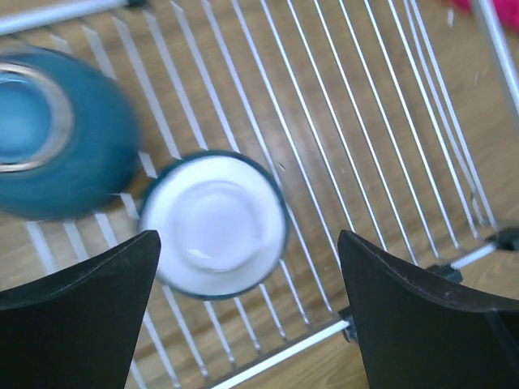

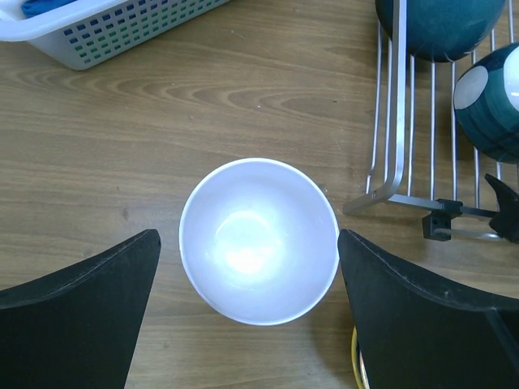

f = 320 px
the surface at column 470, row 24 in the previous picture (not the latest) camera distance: 36.8 cm.
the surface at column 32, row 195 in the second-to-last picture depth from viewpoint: 18.8 cm.
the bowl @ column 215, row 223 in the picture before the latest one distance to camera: 20.6 cm.
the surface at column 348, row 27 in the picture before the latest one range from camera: 33.8 cm.
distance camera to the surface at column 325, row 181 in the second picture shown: 32.8 cm.
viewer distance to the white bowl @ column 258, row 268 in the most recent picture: 27.7 cm.
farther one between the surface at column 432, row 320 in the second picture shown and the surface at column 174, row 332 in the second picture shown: The surface at column 174, row 332 in the second picture shown.
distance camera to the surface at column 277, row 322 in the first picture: 31.6 cm.
